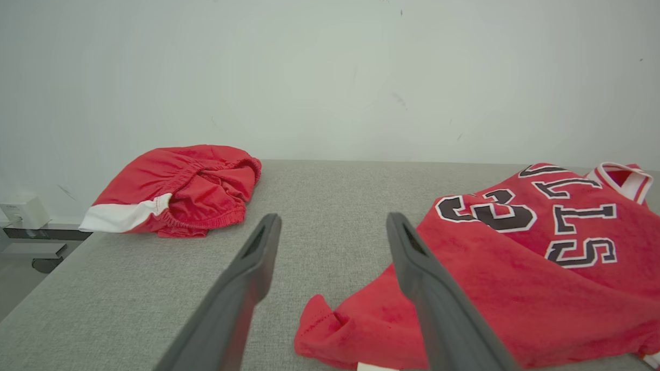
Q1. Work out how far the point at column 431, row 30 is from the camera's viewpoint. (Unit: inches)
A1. about 22.0 in

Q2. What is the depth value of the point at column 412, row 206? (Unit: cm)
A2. about 32.7 cm

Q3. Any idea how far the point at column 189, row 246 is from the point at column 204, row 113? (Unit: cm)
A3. about 45.3 cm

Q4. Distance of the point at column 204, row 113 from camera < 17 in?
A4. no

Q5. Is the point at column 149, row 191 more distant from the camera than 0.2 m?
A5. yes

